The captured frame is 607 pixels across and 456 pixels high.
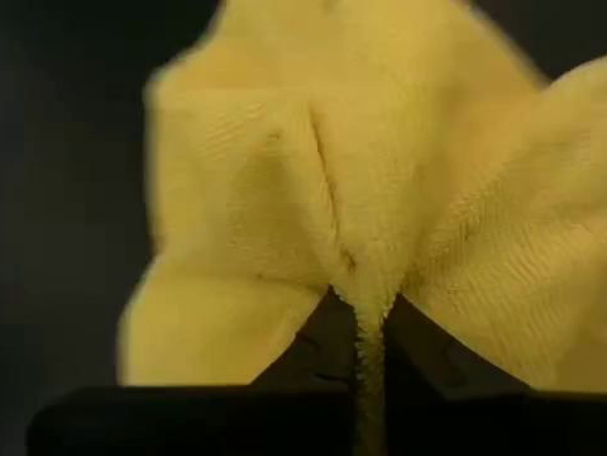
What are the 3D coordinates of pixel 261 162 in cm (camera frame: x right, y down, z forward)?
(-1.1, -1.8, 11.3)

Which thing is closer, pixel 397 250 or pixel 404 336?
pixel 404 336

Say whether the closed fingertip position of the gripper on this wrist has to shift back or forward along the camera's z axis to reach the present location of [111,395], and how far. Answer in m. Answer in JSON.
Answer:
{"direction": "back", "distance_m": 0.072}

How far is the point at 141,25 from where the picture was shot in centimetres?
16.2

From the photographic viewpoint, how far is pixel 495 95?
117mm

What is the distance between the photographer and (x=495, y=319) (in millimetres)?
103

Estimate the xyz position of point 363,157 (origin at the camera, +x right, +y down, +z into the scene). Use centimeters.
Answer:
(1.6, -1.9, 10.8)

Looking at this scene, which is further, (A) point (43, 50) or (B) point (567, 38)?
(A) point (43, 50)

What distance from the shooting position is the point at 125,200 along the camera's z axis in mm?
160

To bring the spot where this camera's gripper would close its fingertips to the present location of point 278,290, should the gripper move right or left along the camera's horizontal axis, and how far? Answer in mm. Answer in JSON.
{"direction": "left", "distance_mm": 24}

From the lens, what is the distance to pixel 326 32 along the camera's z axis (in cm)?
12.1

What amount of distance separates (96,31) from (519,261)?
0.175 metres

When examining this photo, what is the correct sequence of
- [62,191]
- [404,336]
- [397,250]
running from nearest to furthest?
[404,336] → [397,250] → [62,191]

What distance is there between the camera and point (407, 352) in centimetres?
7.0

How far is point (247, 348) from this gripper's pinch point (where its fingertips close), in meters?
0.036

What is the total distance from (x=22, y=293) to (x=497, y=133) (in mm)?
184

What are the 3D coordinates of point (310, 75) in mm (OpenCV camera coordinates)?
(2, -44, 120)

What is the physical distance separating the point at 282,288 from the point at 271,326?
0.035 feet

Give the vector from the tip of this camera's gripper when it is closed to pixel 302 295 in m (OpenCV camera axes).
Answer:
(-0.017, -0.001, 0.002)

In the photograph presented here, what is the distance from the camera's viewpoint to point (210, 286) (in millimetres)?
121

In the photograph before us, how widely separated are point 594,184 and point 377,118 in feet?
0.204

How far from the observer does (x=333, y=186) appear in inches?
4.24

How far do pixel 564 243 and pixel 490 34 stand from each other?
6.6 cm

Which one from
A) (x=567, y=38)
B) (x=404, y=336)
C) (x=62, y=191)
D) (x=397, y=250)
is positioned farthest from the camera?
(x=62, y=191)

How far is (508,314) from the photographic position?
0.103 m

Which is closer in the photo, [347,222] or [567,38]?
[347,222]

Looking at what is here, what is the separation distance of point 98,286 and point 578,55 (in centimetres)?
18.7
